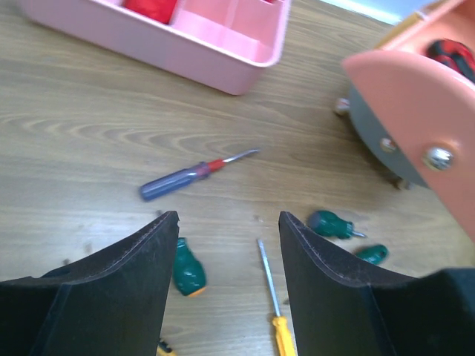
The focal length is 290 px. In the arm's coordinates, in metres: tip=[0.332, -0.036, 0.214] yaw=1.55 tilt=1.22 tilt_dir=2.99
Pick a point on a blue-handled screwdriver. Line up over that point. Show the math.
Blue-handled screwdriver: pixel (182, 178)
Going straight down, the gripper lands at: (174, 250)
Gap right in the image ≈ 0.000 m
Gap up in the image ≈ 0.078 m
Image right, in the arm's axes = (cos(yaw), sin(yaw)) = (cos(1.55), sin(1.55)) = (0.021, 1.000)
Image up, in the arm's axes = (-sin(yaw), cos(yaw)) = (-1.000, 0.021)
Move = gap right · image right + gap up · image up = 0.000 · (0.021, 1.000) + 0.078 · (-1.000, 0.021) = (-0.078, 0.002) m
Target = tip + move = (0.332, -0.036) + (-0.078, 0.002) = (0.254, -0.034) m
Distance to move = √((-0.078)² + 0.002²) = 0.078 m
Lined up before moving (within 0.02 m)? 0.078 ≥ 0.02, so no
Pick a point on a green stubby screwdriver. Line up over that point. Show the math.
Green stubby screwdriver: pixel (325, 222)
Going straight down, the gripper lands at: (174, 250)
Gap right in the image ≈ 0.177 m
Gap up in the image ≈ 0.036 m
Image right, in the arm's axes = (cos(yaw), sin(yaw)) = (cos(1.55), sin(1.55)) = (0.021, 1.000)
Image up, in the arm's axes = (-sin(yaw), cos(yaw)) = (-1.000, 0.021)
Move = gap right · image right + gap up · image up = 0.177 · (0.021, 1.000) + 0.036 · (-1.000, 0.021) = (-0.032, 0.178) m
Target = tip + move = (0.332, -0.036) + (-0.032, 0.178) = (0.300, 0.142) m
Distance to move = √((-0.032)² + 0.178²) = 0.181 m
Lined up before moving (within 0.02 m)? 0.181 ≥ 0.02, so no
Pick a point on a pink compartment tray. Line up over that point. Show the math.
Pink compartment tray: pixel (194, 50)
Going straight down, the gripper lands at: (174, 250)
Gap right in the image ≈ -0.005 m, ignoring height (the point only appears right of the landing spot because of the viewpoint)
Gap up in the image ≈ 0.208 m
Image right, in the arm's axes = (cos(yaw), sin(yaw)) = (cos(1.55), sin(1.55)) = (0.021, 1.000)
Image up, in the arm's axes = (-sin(yaw), cos(yaw)) = (-1.000, 0.021)
Move = gap right · image right + gap up · image up = -0.005 · (0.021, 1.000) + 0.208 · (-1.000, 0.021) = (-0.208, -0.001) m
Target = tip + move = (0.332, -0.036) + (-0.208, -0.001) = (0.124, -0.037) m
Distance to move = √((-0.208)² + (-0.001)²) = 0.208 m
Lined up before moving (within 0.02 m)? 0.208 ≥ 0.02, so no
